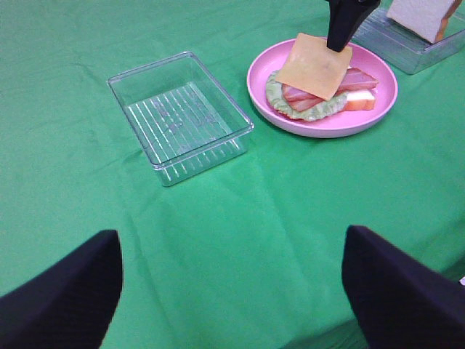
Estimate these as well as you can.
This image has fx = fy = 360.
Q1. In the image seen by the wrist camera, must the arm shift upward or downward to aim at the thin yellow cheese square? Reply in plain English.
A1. Up.

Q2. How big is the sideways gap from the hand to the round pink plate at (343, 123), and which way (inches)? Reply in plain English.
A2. Roughly 6.2 inches to the right.

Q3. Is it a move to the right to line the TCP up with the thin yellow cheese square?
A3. Yes.

